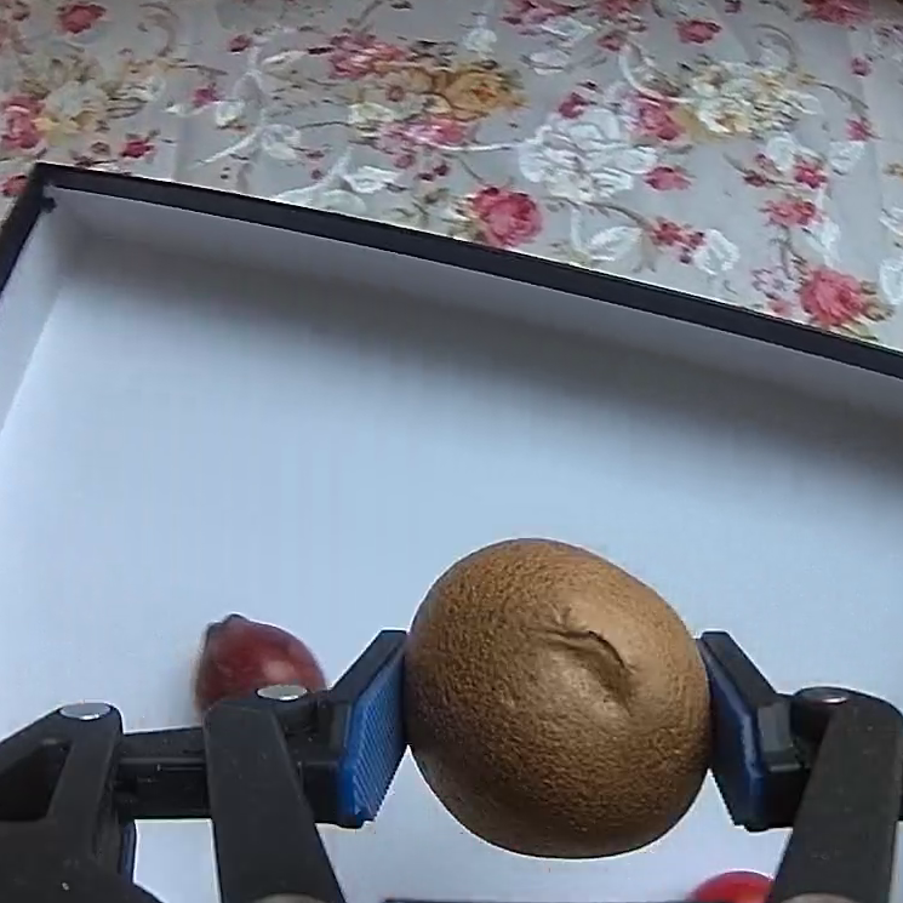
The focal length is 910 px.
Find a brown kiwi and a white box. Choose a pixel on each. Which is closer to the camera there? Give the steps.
Brown kiwi: pixel (553, 687), depth ≈ 11.1 cm
White box: pixel (196, 403), depth ≈ 26.4 cm
Depths: 11.1 < 26.4
Closer to the camera: brown kiwi
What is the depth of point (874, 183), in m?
0.308
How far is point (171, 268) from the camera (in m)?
0.274
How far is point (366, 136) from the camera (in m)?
0.305
